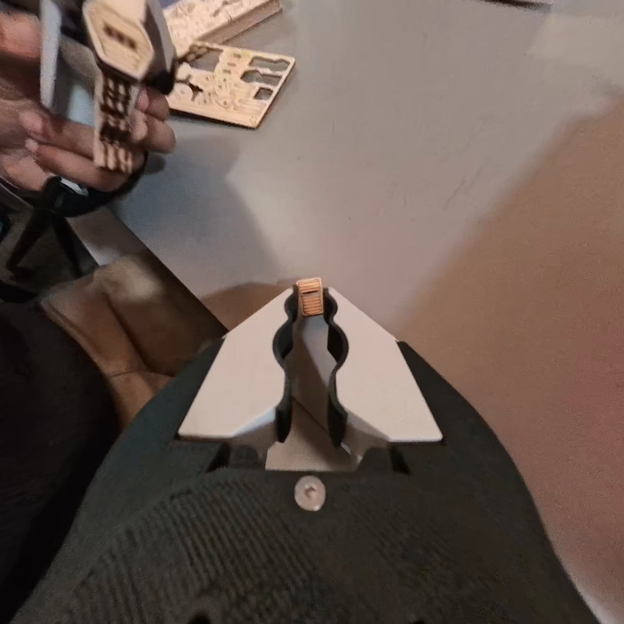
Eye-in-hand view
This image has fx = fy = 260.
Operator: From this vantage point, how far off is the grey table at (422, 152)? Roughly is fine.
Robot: I'd say 20 centimeters.
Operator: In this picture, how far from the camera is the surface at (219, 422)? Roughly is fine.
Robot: Estimated at 7 centimeters.
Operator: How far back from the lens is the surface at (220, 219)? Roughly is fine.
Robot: Estimated at 20 centimeters.
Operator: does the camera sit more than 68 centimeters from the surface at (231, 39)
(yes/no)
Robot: no
